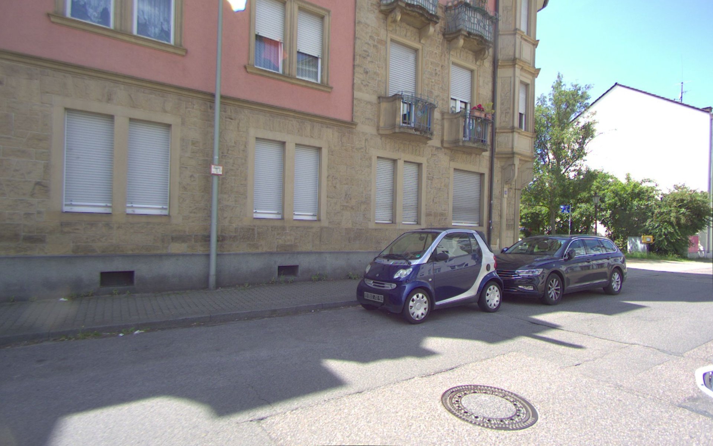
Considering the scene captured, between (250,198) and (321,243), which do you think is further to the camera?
(321,243)

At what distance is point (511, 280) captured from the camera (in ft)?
25.2

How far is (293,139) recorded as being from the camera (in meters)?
9.09

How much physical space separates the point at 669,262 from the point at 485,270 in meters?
18.9

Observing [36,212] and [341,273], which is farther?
[341,273]

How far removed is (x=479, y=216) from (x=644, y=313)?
21.2 feet

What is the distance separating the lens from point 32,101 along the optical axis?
6423 mm

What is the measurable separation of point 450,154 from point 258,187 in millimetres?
6483

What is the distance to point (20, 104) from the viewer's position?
6.30m

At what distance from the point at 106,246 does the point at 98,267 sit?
0.38 metres

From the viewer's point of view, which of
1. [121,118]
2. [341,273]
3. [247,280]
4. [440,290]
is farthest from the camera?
[341,273]

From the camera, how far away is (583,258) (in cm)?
863

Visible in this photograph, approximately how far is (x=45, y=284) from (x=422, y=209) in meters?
9.13

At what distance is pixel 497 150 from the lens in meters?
13.1

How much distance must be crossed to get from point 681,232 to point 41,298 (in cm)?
3160

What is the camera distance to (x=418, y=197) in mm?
11437

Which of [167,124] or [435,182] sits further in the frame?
[435,182]

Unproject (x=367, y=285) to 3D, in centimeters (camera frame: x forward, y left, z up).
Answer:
(642, -14, -101)

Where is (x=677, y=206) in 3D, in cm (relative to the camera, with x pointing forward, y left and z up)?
(2297, -1997, 115)

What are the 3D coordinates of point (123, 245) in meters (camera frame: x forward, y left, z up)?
(7.15, 4.60, -0.37)

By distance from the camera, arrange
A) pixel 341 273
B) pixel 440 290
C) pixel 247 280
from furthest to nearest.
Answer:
pixel 341 273 > pixel 247 280 > pixel 440 290

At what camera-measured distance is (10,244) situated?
632 cm

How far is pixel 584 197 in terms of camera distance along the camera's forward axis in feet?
91.0
